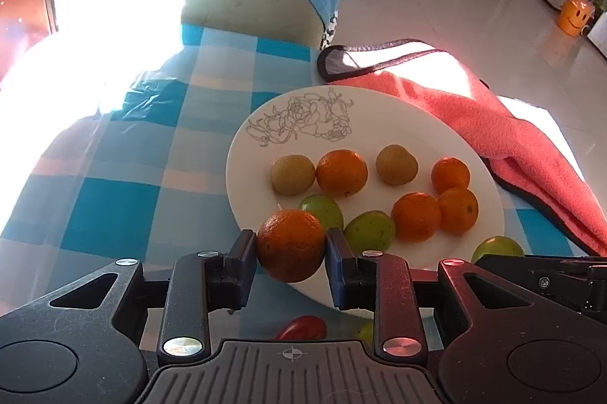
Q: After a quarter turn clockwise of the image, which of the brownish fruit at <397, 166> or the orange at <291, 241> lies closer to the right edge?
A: the brownish fruit
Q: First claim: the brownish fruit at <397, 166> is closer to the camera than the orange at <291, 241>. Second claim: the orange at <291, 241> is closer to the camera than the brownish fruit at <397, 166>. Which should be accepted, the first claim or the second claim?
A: the second claim
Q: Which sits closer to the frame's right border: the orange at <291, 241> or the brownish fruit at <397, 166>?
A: the brownish fruit
